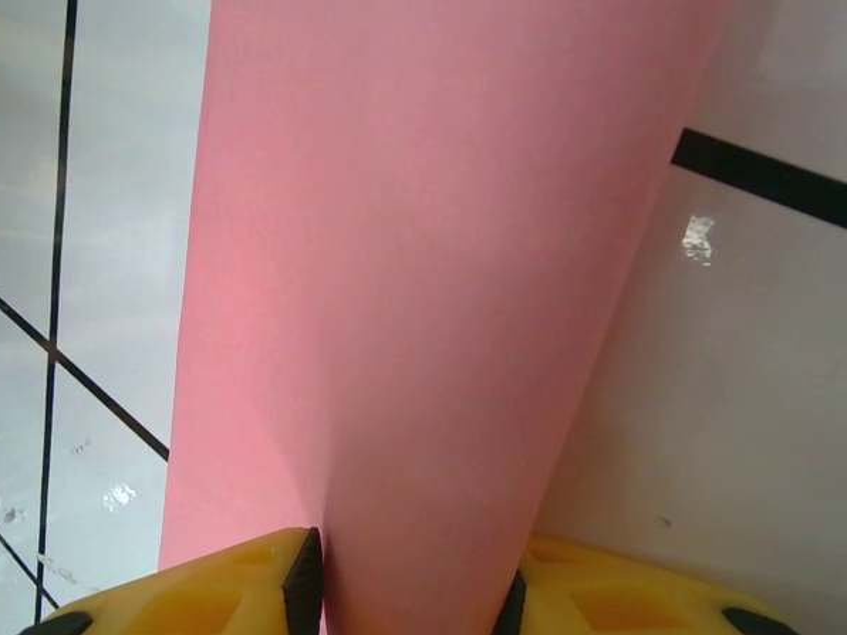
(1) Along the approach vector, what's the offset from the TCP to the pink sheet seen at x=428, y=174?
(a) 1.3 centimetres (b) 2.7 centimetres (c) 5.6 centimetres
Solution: (a)
